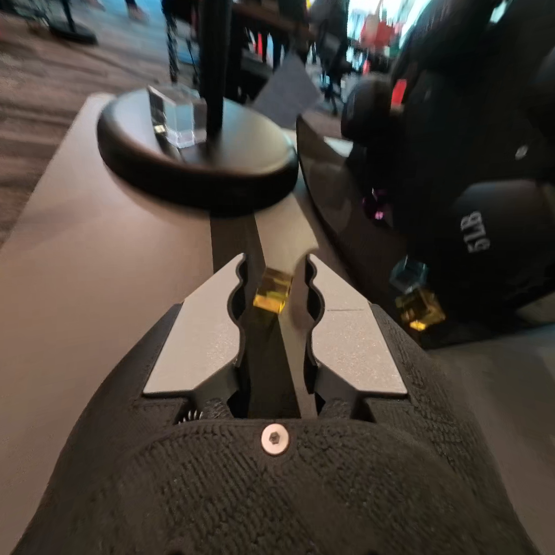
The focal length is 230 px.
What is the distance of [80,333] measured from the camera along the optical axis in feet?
0.478

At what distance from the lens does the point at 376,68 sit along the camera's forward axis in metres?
3.356

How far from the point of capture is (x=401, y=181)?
29.8 cm

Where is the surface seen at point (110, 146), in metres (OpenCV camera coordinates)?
(-0.167, -0.131, 0.233)

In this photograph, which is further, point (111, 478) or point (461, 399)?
point (461, 399)

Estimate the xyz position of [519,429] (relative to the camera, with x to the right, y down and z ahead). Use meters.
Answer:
(0.193, 0.122, 0.186)

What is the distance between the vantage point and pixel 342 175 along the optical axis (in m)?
0.361

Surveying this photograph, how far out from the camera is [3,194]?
3.268 feet

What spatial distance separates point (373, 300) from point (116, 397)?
0.216m

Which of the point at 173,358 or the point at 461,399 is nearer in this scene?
the point at 173,358

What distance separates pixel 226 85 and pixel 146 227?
4.780 feet

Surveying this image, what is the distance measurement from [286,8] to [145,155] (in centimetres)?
156.0

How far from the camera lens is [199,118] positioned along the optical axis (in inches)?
9.44

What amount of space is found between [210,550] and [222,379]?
34 mm

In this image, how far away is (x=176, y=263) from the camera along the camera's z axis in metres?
0.196

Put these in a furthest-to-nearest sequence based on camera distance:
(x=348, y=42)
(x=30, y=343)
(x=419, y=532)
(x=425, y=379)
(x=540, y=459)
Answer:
(x=348, y=42), (x=540, y=459), (x=30, y=343), (x=425, y=379), (x=419, y=532)

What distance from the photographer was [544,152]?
0.581 feet

